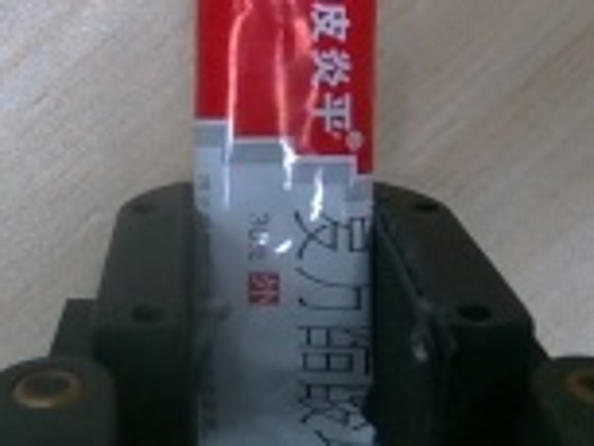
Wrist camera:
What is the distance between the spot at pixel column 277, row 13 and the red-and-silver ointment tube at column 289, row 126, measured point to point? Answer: About 0.011 m apart.
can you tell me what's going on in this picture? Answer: a shiny red and silver tube with chinese writing sits between two dark gripper jaws, above a pale wood-look surface.
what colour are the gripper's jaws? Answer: the jaws are black.
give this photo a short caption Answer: shiny tube between gripper jaws
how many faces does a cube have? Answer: six faces
